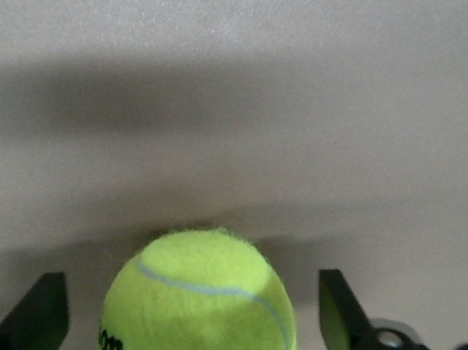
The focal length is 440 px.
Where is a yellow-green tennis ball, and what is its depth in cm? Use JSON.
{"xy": [199, 322], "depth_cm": 12.8}
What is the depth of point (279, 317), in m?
0.140
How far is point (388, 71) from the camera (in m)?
0.173
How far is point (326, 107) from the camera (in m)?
0.173
